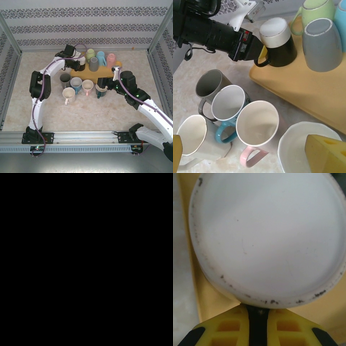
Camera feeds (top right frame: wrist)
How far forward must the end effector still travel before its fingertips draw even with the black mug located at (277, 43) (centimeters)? The black mug located at (277, 43) is 29.4cm ahead.
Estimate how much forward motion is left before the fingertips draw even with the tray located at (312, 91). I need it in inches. It's 9.3in.
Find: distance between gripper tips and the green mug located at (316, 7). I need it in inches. Something like 14.1in.
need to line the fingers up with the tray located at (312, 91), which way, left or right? right
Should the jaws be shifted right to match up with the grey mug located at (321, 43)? yes
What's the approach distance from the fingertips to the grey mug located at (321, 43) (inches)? It's 9.4in.
